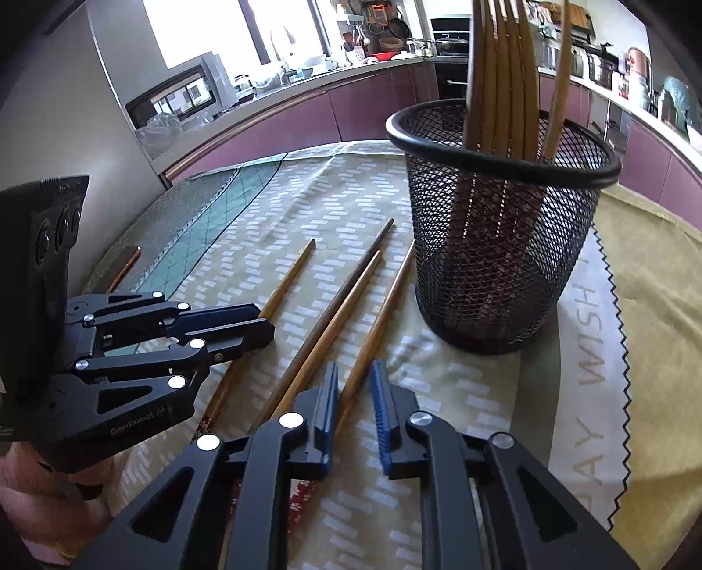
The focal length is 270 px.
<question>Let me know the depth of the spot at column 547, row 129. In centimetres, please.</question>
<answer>That's 7.3 centimetres.</answer>
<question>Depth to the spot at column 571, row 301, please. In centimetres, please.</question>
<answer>Close to 12.1 centimetres.</answer>
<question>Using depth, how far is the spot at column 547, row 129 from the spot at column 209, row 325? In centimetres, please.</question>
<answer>19.7 centimetres</answer>
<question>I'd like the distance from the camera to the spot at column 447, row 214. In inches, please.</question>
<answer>Its depth is about 3.2 inches.</answer>
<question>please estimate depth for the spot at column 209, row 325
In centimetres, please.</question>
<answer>Roughly 13.9 centimetres from the viewpoint.</answer>
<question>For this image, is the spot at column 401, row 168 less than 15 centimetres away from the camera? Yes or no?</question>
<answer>no</answer>
